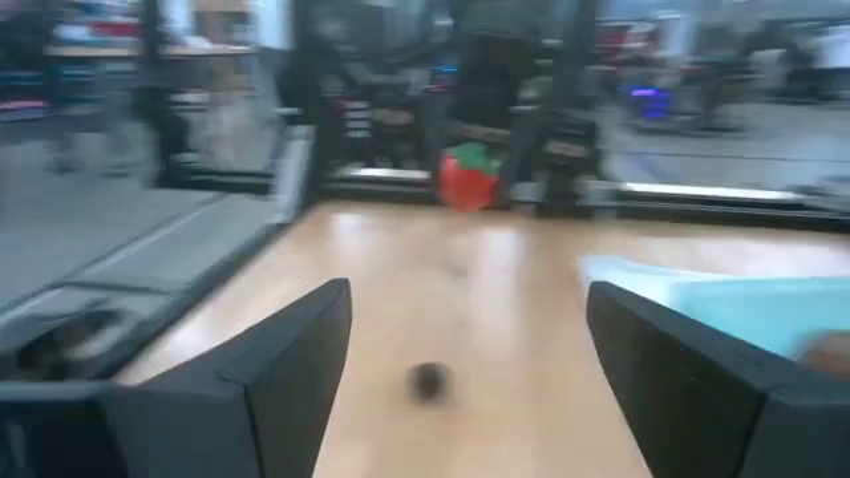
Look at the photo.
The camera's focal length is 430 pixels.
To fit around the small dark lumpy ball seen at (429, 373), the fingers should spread 23mm.
